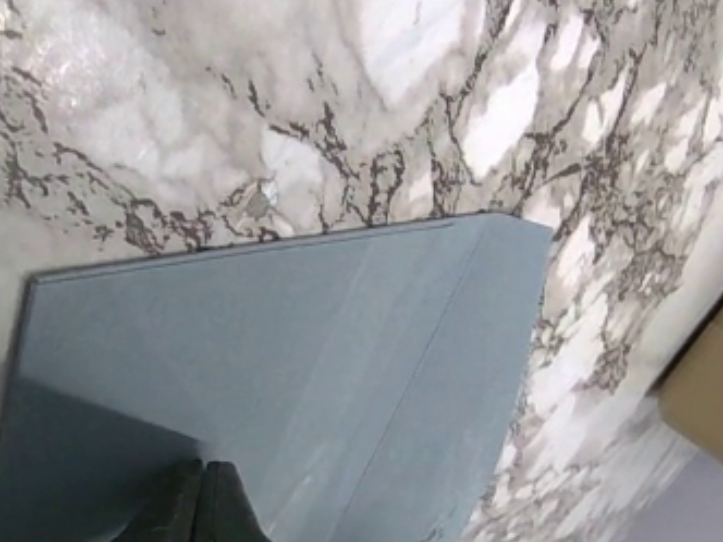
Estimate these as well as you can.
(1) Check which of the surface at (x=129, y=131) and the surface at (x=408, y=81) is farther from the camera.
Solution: The surface at (x=408, y=81)
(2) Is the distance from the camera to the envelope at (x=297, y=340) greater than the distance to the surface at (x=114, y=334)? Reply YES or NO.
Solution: YES
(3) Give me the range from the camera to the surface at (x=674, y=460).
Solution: 795 millimetres
